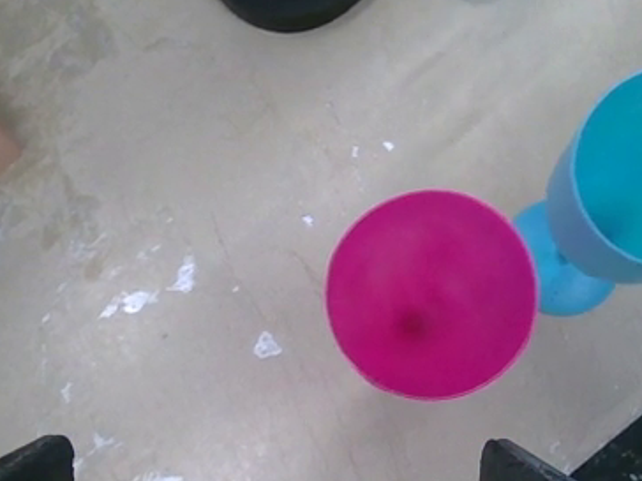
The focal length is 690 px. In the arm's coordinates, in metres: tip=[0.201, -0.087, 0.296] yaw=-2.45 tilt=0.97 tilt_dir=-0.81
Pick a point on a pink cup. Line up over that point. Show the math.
Pink cup: pixel (432, 298)
Where the gripper would land: (338, 439)
Offset right in the picture ~ 0.053 m
Offset up in the picture ~ 0.073 m
Picture right, in the arm's axes = (cos(yaw), sin(yaw)) = (cos(-2.45), sin(-2.45)) = (-0.770, -0.638)
Picture up, in the arm's axes = (-sin(yaw), cos(yaw)) = (0.638, -0.770)
Move = offset right * picture right + offset up * picture up = 0.053 * (-0.770, -0.638) + 0.073 * (0.638, -0.770) = (0.006, -0.090) m
New position = tip + move = (0.201, -0.087) + (0.006, -0.090) = (0.207, -0.177) m
Length of the move = sqrt(0.006**2 + (-0.090)**2) = 0.090 m
Lined up before moving (within 0.02 m)? 0.090 >= 0.02, so no
